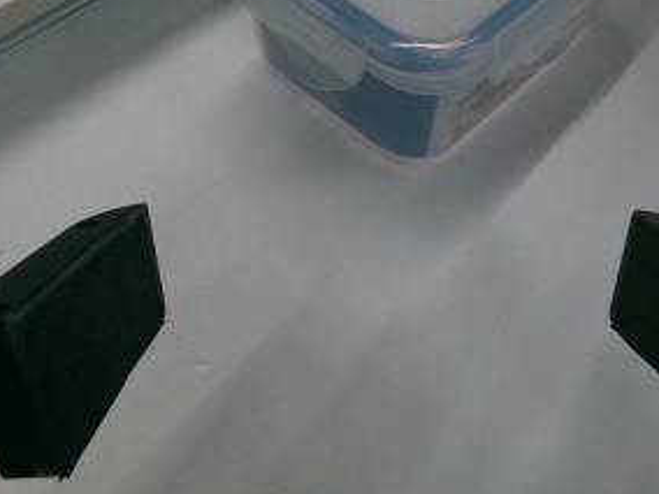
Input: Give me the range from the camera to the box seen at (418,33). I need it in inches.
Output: 4.7in
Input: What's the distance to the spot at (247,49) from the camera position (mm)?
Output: 189mm
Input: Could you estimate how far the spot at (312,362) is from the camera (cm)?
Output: 13.3cm
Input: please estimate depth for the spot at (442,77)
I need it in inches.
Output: 4.6in
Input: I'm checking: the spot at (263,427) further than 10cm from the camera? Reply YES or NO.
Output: YES
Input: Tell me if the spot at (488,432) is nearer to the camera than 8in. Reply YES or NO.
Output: YES
